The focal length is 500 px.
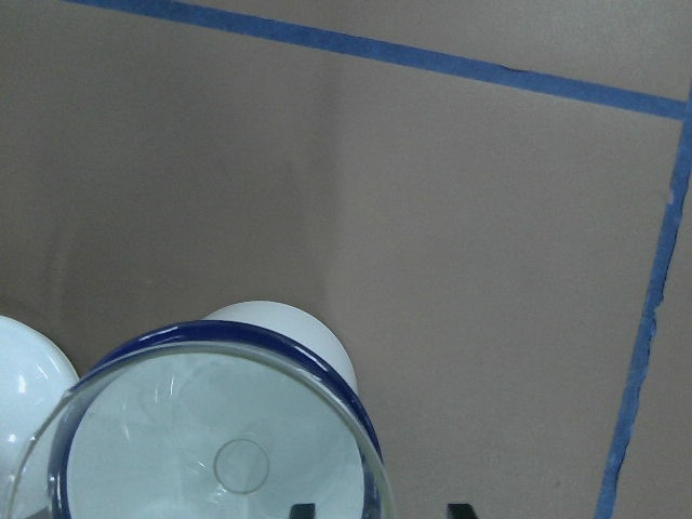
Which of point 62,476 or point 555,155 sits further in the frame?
point 555,155

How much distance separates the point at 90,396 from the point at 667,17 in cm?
30.3

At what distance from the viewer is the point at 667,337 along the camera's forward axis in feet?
0.843

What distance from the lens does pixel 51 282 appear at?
0.257 meters

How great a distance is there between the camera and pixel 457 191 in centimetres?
25.2

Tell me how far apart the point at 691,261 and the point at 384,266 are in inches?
6.13

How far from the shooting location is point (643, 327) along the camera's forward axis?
0.257 m

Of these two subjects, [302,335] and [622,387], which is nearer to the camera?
[302,335]

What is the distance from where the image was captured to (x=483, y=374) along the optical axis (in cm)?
25.9

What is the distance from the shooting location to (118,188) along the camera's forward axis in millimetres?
253

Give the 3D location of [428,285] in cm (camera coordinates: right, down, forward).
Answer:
(4.2, 1.2, 25.6)

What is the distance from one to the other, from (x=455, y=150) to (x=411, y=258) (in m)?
0.058

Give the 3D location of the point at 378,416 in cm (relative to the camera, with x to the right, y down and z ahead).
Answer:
(1.7, 8.0, 26.0)

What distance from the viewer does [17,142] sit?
9.93 inches

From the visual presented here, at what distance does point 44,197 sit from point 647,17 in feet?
1.030

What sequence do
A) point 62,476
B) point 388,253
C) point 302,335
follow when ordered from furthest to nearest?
point 388,253 > point 302,335 > point 62,476

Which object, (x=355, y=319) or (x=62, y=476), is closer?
(x=62, y=476)

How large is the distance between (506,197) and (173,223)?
169 mm

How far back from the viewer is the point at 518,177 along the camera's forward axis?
252mm

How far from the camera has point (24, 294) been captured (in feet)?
0.845

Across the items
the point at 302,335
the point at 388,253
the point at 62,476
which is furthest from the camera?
the point at 388,253

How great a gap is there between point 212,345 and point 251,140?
0.129 metres

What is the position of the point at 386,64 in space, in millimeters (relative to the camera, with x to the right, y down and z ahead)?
(20, -98, 248)
